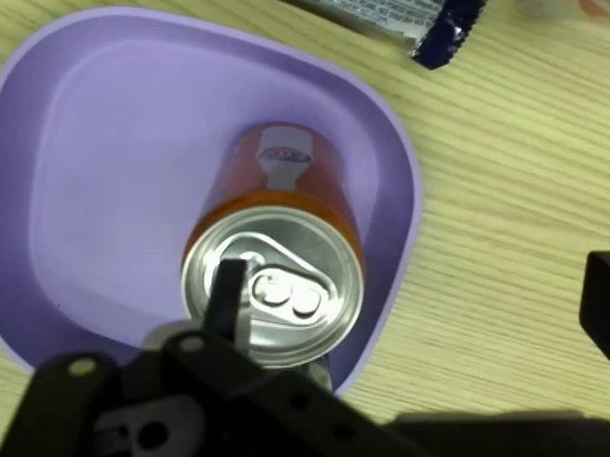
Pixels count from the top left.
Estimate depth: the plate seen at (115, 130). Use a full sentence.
The plate seen at (115, 130) lies at roughly 27.4 centimetres from the camera.

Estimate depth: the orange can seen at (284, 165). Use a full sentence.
The orange can seen at (284, 165) lies at roughly 20.5 centimetres from the camera.

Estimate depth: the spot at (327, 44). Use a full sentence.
The spot at (327, 44) lies at roughly 26.1 centimetres from the camera.

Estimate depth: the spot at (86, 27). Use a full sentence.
The spot at (86, 27) lies at roughly 23.7 centimetres from the camera.

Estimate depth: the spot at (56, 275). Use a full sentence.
The spot at (56, 275) lies at roughly 30.2 centimetres from the camera.

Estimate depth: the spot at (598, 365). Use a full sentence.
The spot at (598, 365) lies at roughly 32.2 centimetres from the camera.

